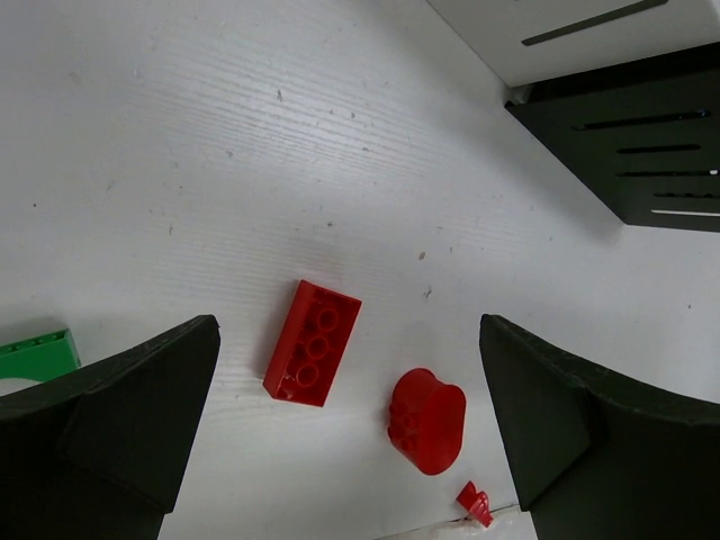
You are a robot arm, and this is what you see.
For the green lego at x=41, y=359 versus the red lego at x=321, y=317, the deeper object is the red lego.
